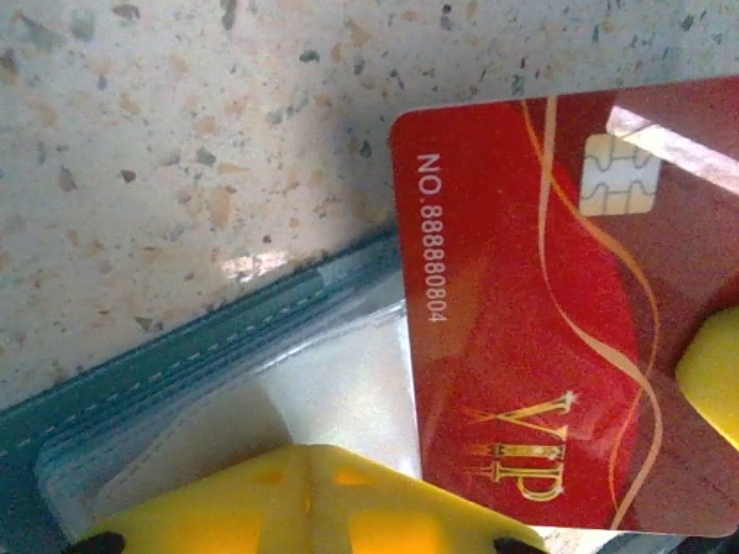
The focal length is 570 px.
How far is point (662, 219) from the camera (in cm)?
7.2
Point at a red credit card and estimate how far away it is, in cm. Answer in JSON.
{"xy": [580, 227], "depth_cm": 7.4}
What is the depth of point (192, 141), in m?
0.071
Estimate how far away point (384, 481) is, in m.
0.076
